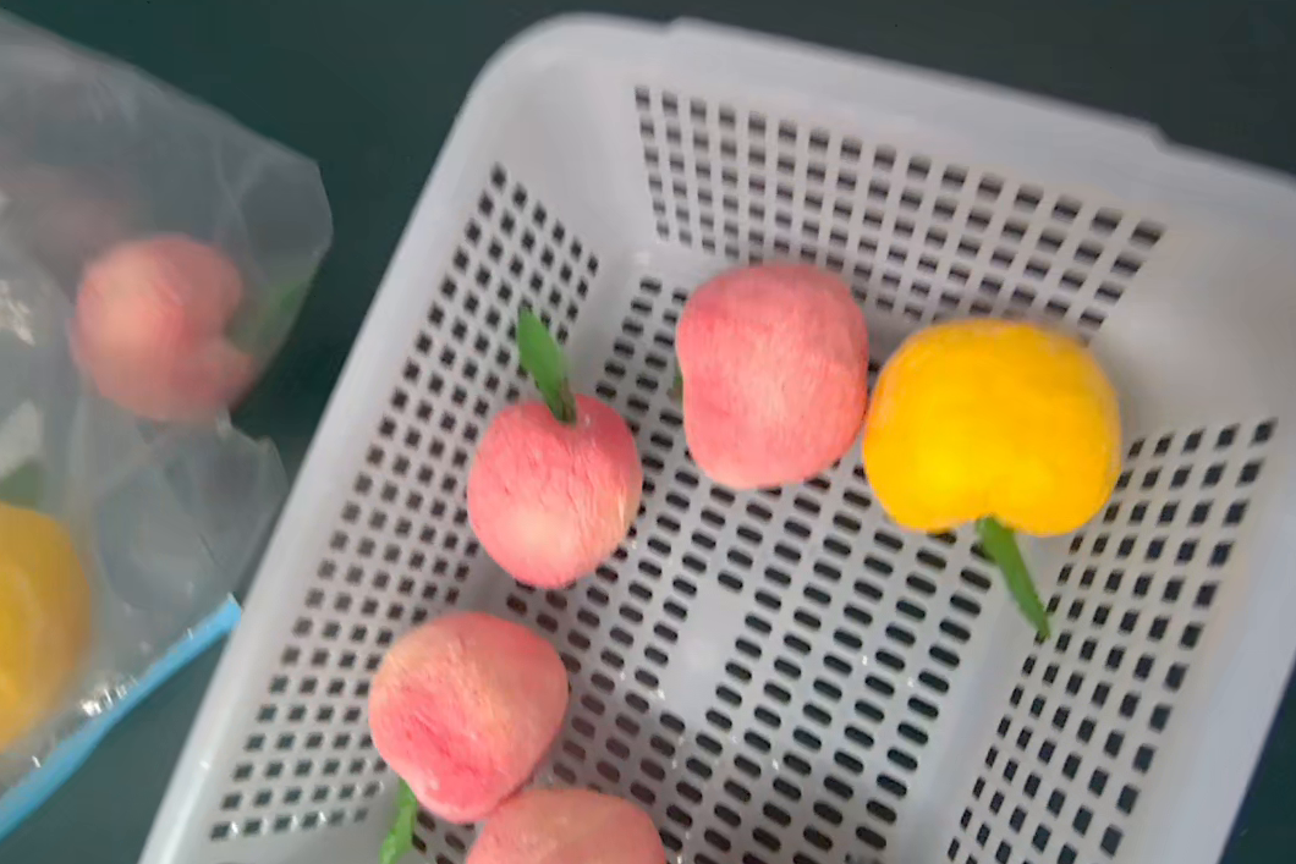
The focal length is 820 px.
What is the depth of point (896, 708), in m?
0.304
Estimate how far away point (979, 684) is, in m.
0.294
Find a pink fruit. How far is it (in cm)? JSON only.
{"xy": [769, 334], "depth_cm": 26.9}
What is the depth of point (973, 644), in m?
0.298
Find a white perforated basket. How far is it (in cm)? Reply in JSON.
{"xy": [827, 705], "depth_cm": 31.2}
